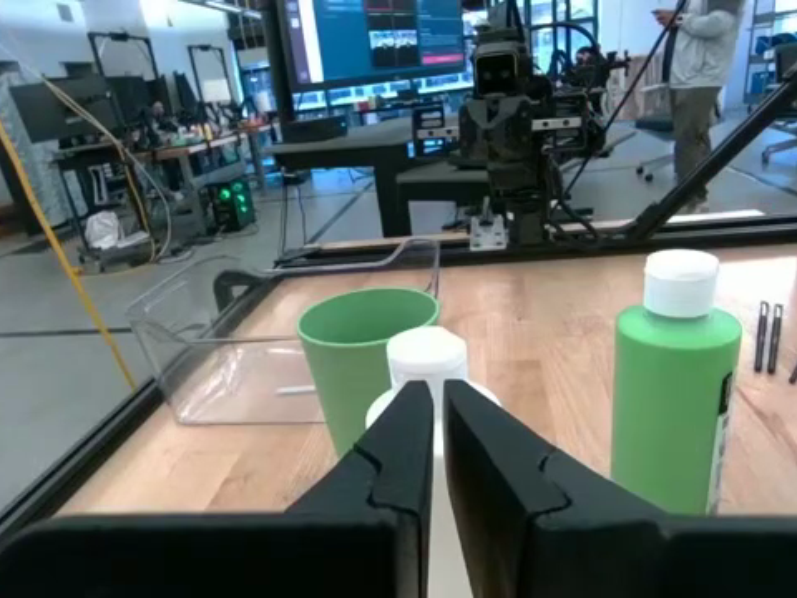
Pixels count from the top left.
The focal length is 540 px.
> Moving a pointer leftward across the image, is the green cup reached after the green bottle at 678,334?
yes
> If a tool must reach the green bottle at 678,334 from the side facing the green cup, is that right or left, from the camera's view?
left
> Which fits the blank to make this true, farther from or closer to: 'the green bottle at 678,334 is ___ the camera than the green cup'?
closer to
